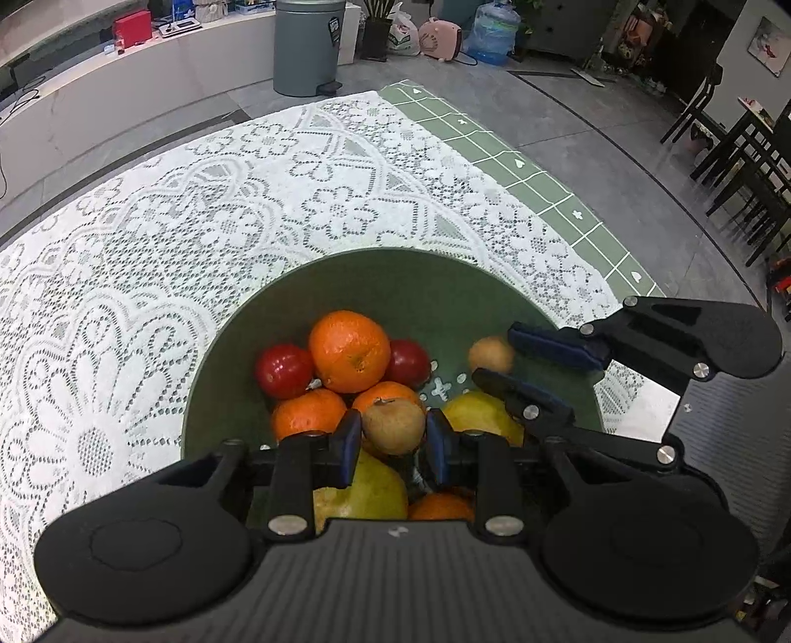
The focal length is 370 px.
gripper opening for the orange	42 mm
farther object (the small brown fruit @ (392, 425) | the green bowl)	the green bowl
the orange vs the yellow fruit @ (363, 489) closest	the yellow fruit
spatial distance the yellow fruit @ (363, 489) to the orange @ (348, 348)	69 mm
